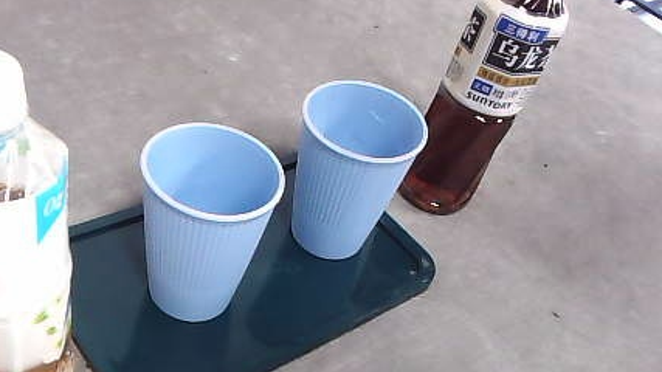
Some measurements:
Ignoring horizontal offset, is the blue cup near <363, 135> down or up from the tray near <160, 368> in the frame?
up
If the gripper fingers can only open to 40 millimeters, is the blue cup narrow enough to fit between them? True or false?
false
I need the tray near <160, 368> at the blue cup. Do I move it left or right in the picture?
right
